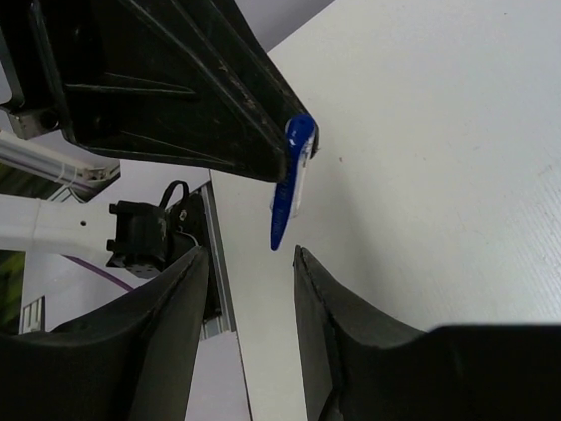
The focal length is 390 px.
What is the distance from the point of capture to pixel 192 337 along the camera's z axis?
0.383ft

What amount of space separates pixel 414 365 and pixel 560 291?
1.218 ft

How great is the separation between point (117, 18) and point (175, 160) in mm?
48

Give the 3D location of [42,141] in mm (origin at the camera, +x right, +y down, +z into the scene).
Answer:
(-447, -129, 718)

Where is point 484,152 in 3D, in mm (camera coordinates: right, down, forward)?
(205, -58, 400)

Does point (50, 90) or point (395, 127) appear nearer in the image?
point (50, 90)

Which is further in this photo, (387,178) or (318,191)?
(318,191)

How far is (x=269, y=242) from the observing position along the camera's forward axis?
523 millimetres

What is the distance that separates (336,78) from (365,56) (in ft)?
0.152

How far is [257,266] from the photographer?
522 mm

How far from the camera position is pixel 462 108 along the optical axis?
1.399ft

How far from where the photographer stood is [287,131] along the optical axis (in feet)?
0.405

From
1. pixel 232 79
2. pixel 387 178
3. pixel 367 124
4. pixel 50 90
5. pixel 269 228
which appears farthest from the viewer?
pixel 269 228

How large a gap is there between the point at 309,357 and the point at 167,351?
3.5cm

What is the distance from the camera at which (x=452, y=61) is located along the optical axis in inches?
17.68

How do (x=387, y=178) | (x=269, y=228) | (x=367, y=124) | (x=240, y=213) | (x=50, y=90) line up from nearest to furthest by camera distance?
(x=50, y=90), (x=387, y=178), (x=367, y=124), (x=269, y=228), (x=240, y=213)

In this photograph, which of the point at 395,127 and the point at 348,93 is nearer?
the point at 395,127

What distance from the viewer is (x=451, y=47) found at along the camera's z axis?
1.493 ft

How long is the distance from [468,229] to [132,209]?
1.242ft

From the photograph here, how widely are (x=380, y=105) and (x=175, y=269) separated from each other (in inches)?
16.77

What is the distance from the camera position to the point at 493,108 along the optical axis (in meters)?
0.408

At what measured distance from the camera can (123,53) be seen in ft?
0.422

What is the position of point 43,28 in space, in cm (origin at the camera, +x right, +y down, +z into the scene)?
(-7.4, -5.7, 12.0)
